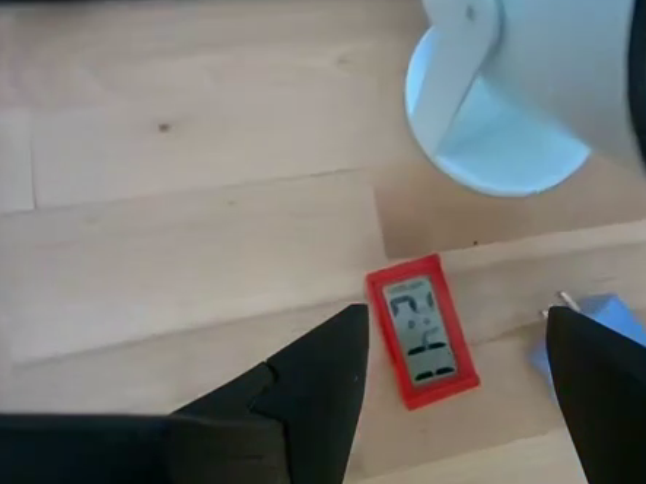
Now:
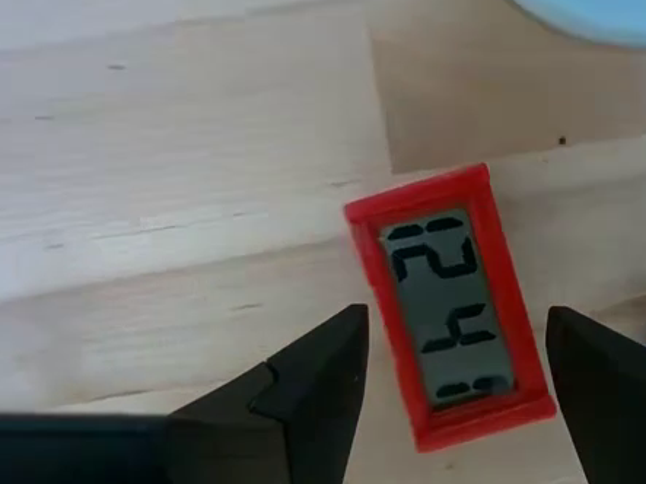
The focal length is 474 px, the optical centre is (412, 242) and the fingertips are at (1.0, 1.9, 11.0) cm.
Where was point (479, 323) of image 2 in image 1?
[438, 337]
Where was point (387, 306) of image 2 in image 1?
[387, 329]
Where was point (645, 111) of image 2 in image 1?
[513, 228]
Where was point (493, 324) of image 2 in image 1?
[445, 338]
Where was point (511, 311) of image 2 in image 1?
[454, 331]
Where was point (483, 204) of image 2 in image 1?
[437, 274]
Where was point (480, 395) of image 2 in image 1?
[439, 378]
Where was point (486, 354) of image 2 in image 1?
[441, 355]
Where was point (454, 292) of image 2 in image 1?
[424, 321]
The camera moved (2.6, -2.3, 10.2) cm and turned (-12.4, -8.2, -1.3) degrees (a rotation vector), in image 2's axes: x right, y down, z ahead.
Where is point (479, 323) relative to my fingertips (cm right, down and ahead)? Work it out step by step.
Match in image 1: (438, 337)
Lens distortion: small
Corrected for the turn = (438, 337) rotated by (12.4, 8.2, 1.3) degrees = (505, 235)
Parallax in y = 235 - 323 = -88 px
Pixels from centre = 235 - 242 = -7 px
Depth = (focal length × move down - pixels from centre × move ahead) / parallax = (474 × (-2.3) - (-7) × 10.2) / (-88) = (-1090.2 - (-71.4)) / (-88) = -1018.8 / (-88) = 11.6 cm
Right of the camera = (x - centre x) × depth / focal length = (479 - 412) × 11.6 / 474 = 1.6 cm
Down from the camera = (y - centre y) × depth / focal length = (323 - 242) × 11.6 / 474 = 2.0 cm
From the fingertips = (right, down, depth) - fingertips = (1.6, 2.0, 11.6) - (1.0, 1.9, 11.0) = (0.6, 0.1, 0.6) cm
Between the fingers? maybe
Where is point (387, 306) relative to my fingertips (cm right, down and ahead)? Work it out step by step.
Match in image 1: (387, 329)
Lens distortion: small
Corrected for the turn = (387, 329) rotated by (12.4, 8.2, 1.3) degrees = (454, 226)
Parallax in y = 226 - 306 = -80 px
Pixels from centre = 226 - 242 = -16 px
Depth = (focal length × move down - pixels from centre × move ahead) / parallax = (474 × (-2.3) - (-16) × 10.2) / (-80) = (-1090.2 - (-163.2)) / (-80) = -927 / (-80) = 11.6 cm
Right of the camera = (x - centre x) × depth / focal length = (387 - 412) × 11.6 / 474 = -0.6 cm
Down from the camera = (y - centre y) × depth / focal length = (306 - 242) × 11.6 / 474 = 1.6 cm
From the fingertips = (right, down, depth) - fingertips = (-0.6, 1.6, 11.6) - (1.0, 1.9, 11.0) = (-1.6, -0.3, 0.6) cm
Between the fingers? maybe
